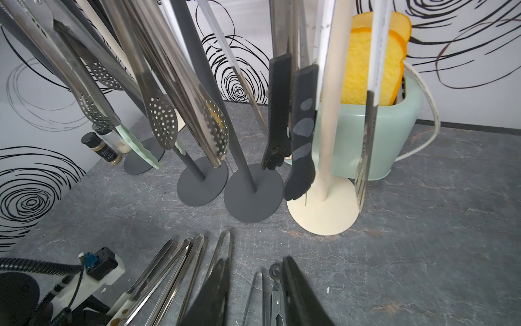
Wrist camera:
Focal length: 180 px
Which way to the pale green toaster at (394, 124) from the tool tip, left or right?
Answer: Right
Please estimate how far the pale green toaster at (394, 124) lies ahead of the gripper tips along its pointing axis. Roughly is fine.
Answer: 19 cm
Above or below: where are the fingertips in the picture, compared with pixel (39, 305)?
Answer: Above
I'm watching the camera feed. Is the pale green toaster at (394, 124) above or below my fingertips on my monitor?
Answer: Above
